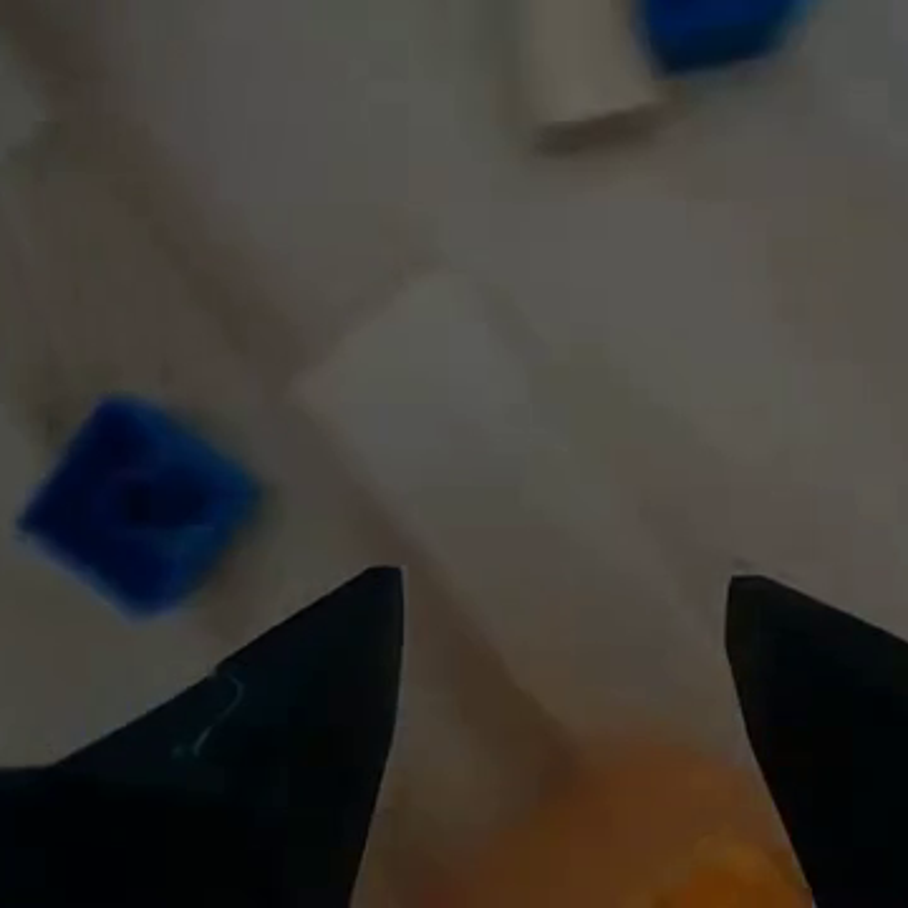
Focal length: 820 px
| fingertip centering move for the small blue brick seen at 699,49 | 3.2 cm right / 7.5 cm up |
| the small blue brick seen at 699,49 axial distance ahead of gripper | 9.4 cm |
